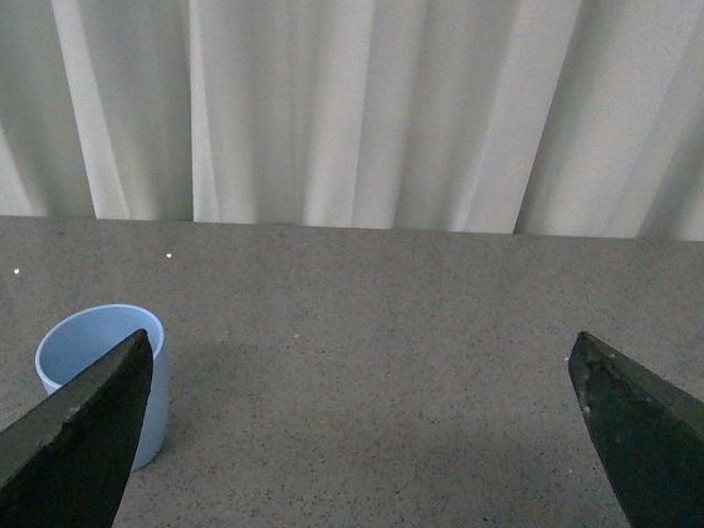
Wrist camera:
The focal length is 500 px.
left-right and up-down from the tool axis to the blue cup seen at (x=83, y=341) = left by 17.1 centimetres, then down by 17.1 centimetres
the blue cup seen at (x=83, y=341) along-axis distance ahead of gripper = 19.9 centimetres
